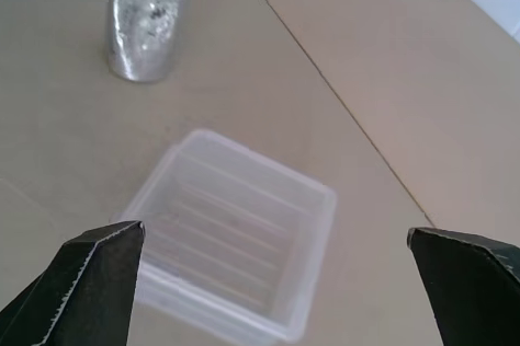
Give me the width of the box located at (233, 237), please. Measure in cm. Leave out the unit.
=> 12.6
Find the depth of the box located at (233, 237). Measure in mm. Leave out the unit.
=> 280
